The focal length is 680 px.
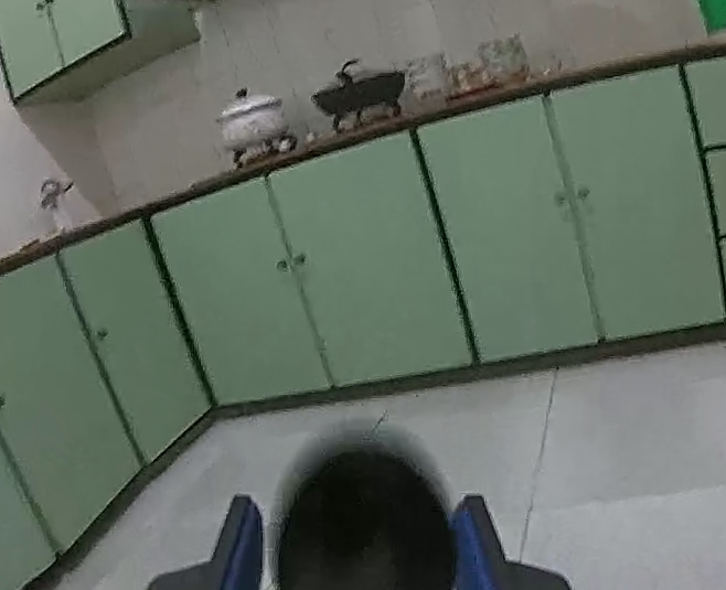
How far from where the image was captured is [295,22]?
7.664ft

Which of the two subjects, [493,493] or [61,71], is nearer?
[493,493]

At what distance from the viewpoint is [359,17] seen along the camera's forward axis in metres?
2.259

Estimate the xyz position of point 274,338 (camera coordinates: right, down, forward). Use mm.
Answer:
(-282, 135, 2136)

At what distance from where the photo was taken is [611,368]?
5.710ft

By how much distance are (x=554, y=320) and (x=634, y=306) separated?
0.754ft

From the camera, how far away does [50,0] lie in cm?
212.9

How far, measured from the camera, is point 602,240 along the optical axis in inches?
67.22

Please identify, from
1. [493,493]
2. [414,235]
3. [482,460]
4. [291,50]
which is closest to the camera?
[493,493]

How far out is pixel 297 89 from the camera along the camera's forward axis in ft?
7.926

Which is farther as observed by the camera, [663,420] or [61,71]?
[61,71]

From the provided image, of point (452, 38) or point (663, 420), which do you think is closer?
point (663, 420)

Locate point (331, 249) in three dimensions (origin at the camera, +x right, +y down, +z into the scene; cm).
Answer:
(-9.1, -13.2, 197.3)

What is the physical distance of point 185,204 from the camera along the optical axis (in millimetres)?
2088

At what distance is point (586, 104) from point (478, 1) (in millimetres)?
736

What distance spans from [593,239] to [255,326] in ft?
3.513

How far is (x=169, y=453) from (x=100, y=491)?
0.375 meters

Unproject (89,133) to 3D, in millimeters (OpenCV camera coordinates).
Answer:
(-1173, -713, 2708)

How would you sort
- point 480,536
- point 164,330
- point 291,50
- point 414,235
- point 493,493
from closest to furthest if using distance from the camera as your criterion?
point 480,536
point 493,493
point 414,235
point 164,330
point 291,50

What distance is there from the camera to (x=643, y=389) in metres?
1.566

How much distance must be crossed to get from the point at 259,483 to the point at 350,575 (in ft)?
5.578

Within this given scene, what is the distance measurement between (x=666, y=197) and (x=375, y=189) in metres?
0.789

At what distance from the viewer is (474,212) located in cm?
179.9
